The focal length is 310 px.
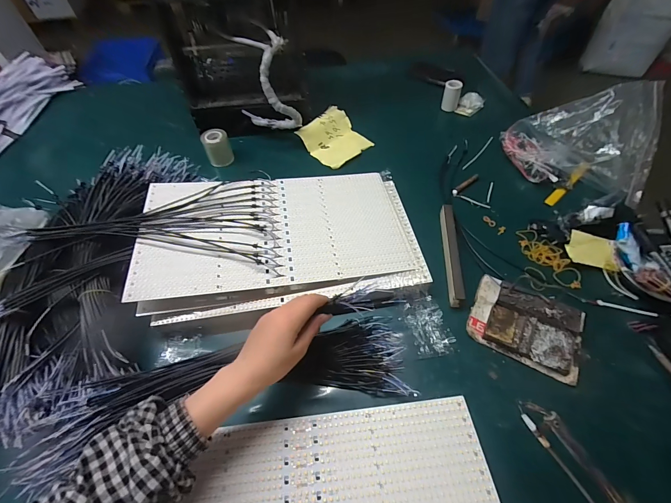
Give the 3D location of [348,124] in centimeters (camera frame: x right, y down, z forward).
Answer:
(3.1, -31.2, 76.0)

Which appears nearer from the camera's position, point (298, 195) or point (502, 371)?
point (502, 371)

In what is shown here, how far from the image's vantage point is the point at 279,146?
76.3 centimetres

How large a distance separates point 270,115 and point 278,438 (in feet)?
2.134

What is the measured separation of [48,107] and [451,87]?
1.020m

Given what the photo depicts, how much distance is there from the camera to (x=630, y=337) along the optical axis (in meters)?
0.441

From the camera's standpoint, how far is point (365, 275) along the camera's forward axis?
0.477m

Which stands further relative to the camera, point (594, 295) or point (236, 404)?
point (594, 295)

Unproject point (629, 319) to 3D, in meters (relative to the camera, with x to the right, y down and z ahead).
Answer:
(0.430, 0.099, 0.453)

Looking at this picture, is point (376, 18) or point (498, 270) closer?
point (498, 270)

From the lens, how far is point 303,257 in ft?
1.594

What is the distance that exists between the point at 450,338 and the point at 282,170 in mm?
559

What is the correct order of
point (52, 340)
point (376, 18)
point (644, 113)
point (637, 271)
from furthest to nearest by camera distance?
point (376, 18)
point (644, 113)
point (637, 271)
point (52, 340)

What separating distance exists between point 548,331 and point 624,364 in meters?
0.100

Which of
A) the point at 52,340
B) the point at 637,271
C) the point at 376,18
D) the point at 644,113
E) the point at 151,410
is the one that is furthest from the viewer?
the point at 376,18

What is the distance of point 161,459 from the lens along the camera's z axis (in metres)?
0.274

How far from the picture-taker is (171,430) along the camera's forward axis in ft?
0.963

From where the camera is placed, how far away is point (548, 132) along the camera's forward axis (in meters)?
0.624

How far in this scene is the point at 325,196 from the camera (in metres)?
0.565

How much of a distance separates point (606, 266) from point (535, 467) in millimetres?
348

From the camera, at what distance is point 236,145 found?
736mm

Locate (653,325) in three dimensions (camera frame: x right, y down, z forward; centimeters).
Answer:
(44.4, 10.3, 43.2)

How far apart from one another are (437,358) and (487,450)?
0.116 meters
